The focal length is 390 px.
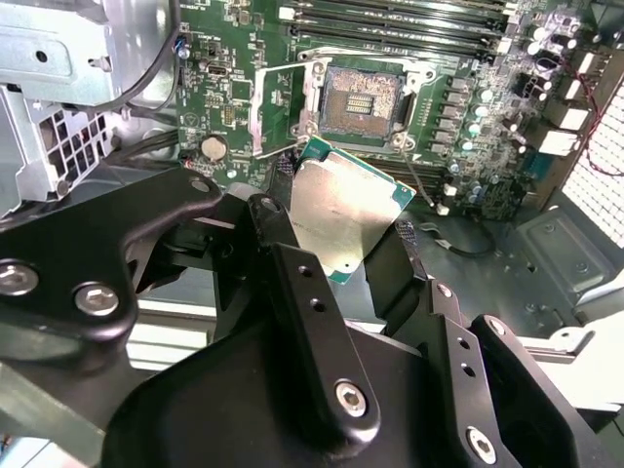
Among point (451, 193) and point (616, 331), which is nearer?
point (616, 331)

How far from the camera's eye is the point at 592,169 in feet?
0.882

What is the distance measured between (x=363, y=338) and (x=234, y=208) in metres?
0.055

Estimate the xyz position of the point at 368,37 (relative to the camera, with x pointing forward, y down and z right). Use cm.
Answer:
(27.1, -13.7, 4.0)

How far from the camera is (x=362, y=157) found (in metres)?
0.324

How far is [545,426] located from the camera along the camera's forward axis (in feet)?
0.287

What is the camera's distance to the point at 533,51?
0.884 feet

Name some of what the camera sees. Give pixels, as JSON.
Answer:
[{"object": "cpu cover", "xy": [260, 111]}]

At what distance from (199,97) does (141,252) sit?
0.246 meters

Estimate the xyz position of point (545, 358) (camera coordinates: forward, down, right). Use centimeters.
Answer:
(23.9, 7.9, 14.7)

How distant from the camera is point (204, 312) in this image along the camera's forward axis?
225 millimetres

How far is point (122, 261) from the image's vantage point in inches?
2.82

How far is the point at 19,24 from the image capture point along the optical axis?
0.199 m

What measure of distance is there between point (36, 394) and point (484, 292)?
0.281 metres

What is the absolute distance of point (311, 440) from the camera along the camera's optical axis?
0.061m

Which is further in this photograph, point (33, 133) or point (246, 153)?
point (246, 153)

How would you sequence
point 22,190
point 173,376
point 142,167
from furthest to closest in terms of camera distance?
point 142,167, point 22,190, point 173,376
